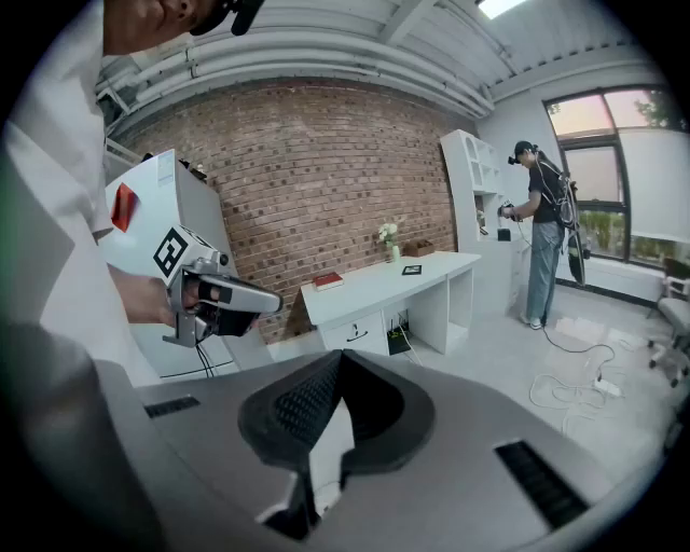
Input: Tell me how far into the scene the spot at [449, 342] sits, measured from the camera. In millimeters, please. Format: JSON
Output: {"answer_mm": 1129}
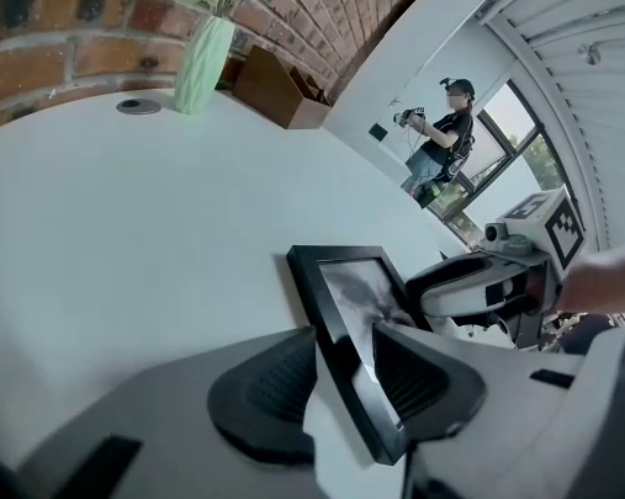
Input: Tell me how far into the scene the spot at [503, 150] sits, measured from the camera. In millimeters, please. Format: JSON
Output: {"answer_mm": 1520}
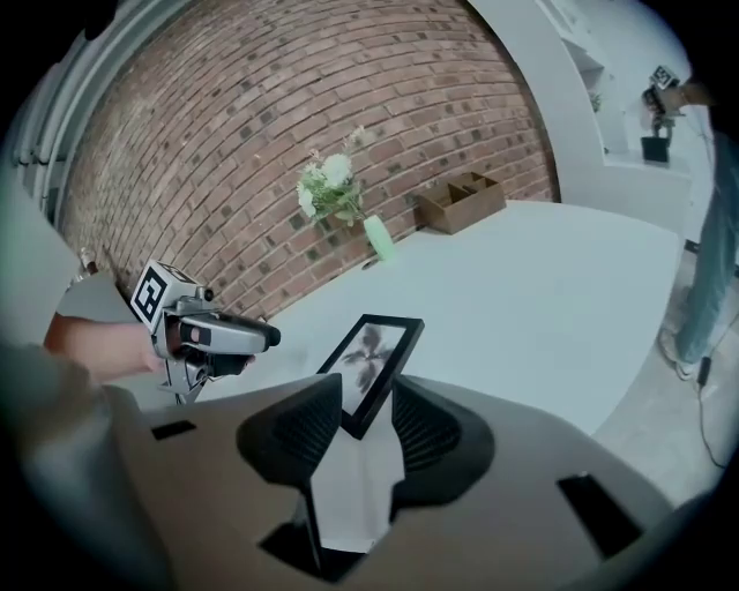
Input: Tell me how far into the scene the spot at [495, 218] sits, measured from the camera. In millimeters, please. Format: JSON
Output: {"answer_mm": 367}
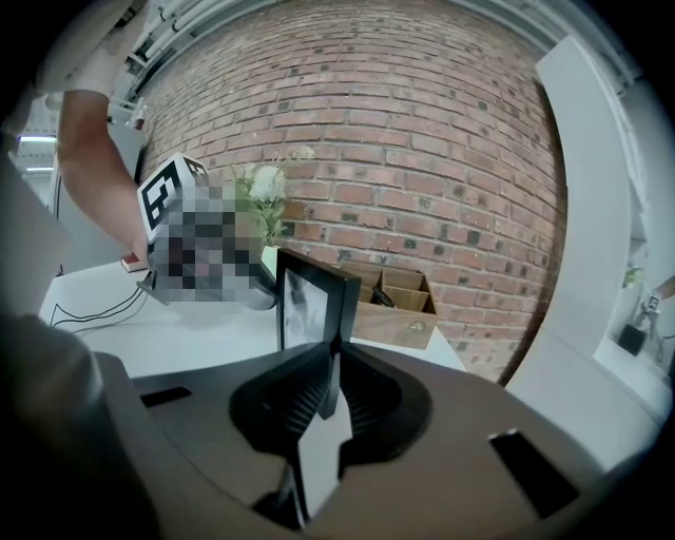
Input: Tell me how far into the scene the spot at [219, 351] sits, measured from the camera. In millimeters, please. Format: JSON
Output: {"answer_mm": 182}
